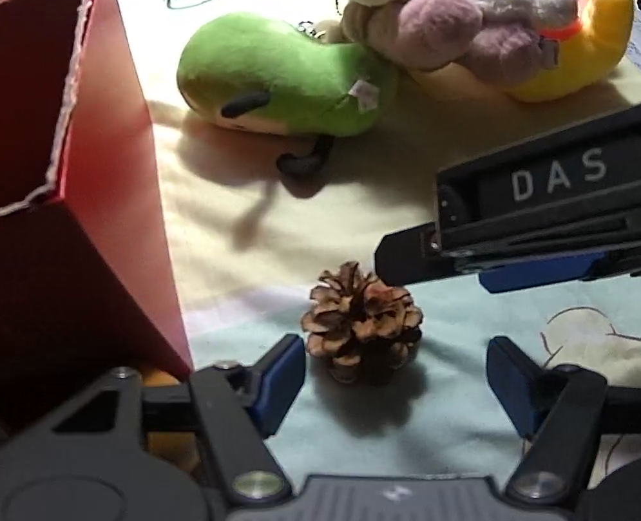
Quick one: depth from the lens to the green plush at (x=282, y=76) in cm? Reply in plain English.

From the lens, the green plush at (x=282, y=76) is about 25 cm away.

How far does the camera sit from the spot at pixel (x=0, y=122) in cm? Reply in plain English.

From where the picture was taken, the spot at pixel (x=0, y=122) is about 25 cm away.

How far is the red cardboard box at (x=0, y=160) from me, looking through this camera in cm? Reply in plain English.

The depth of the red cardboard box at (x=0, y=160) is 27 cm.

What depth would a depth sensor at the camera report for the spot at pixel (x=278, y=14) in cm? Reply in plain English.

From where the picture was taken, the spot at pixel (x=278, y=14) is about 38 cm away.

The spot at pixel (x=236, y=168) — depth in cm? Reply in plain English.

Measured from the camera, the spot at pixel (x=236, y=168) is 28 cm away.

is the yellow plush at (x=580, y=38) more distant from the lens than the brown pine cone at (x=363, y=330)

Yes

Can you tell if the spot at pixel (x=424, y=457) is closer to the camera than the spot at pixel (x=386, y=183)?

Yes

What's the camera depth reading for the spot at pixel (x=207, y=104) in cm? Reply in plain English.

The scene depth at the spot at pixel (x=207, y=104) is 26 cm.

